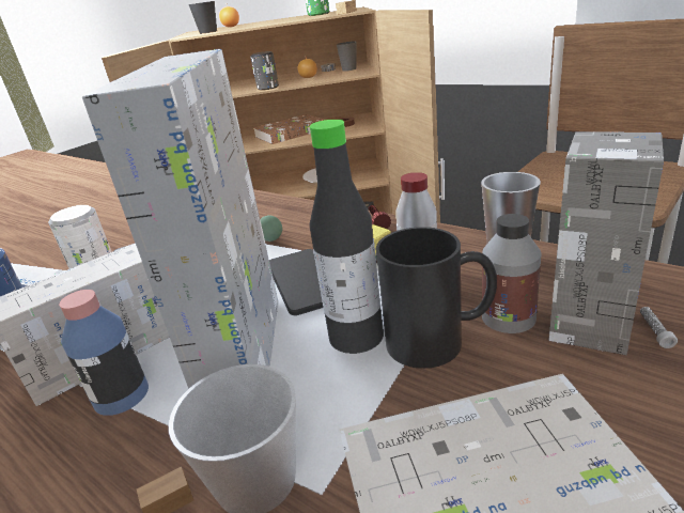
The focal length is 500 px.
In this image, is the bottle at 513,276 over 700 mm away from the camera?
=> no
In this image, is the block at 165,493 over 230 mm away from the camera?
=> yes
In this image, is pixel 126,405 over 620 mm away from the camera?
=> no
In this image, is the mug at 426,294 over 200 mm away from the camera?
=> yes
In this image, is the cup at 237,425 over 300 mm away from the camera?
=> yes
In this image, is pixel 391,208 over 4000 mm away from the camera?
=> no
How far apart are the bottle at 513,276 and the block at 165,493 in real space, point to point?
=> 355 mm
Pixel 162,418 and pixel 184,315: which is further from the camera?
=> pixel 162,418
